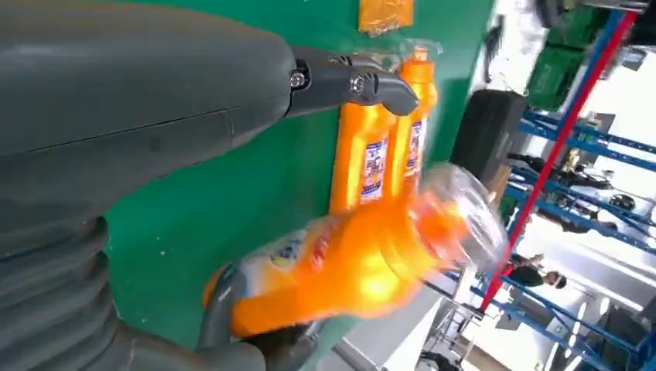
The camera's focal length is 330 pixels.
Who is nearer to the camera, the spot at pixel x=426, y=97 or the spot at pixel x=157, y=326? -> Looks like the spot at pixel x=157, y=326.
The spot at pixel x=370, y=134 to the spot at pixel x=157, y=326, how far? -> roughly 35.0 cm
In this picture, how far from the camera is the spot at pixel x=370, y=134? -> I'd say 45.3 cm.
